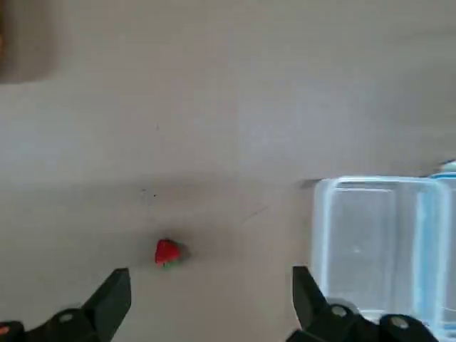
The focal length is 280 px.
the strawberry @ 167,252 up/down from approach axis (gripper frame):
Down by 6 centimetres.
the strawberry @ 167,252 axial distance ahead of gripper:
18 centimetres.
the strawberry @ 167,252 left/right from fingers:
Left by 7 centimetres.
